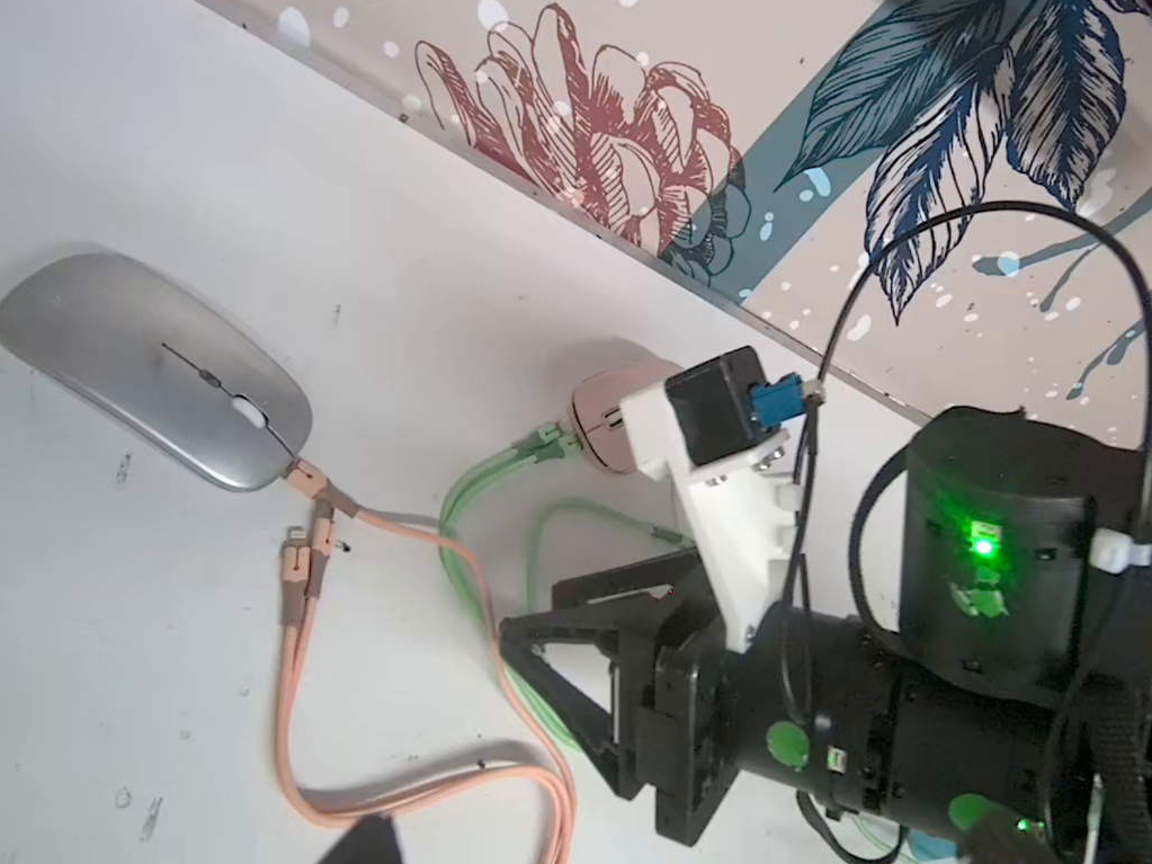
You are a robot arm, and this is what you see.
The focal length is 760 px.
how wide would u say the grey mouse at pixel x=116, y=332 is
(in centimetres) Answer: Roughly 5.7 centimeters.
